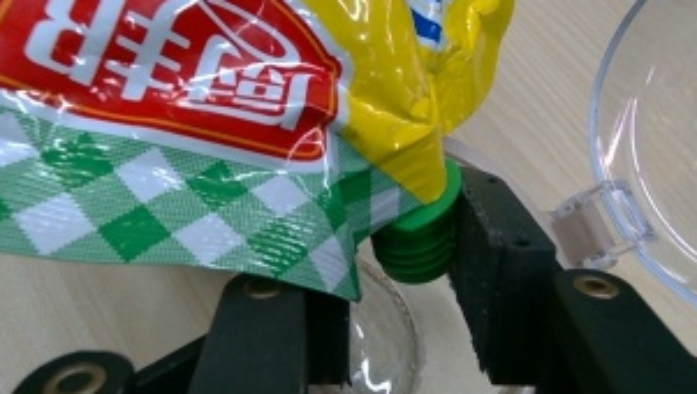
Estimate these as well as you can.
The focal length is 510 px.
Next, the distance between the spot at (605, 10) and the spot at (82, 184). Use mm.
My estimate is 372 mm.
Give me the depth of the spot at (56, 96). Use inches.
I'd say 2.6 in.
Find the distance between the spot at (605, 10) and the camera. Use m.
It's roughly 0.342 m from the lens.
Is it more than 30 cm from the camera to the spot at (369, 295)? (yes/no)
no
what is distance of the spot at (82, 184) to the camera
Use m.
That's 0.066 m.
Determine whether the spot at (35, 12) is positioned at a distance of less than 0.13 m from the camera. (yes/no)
yes
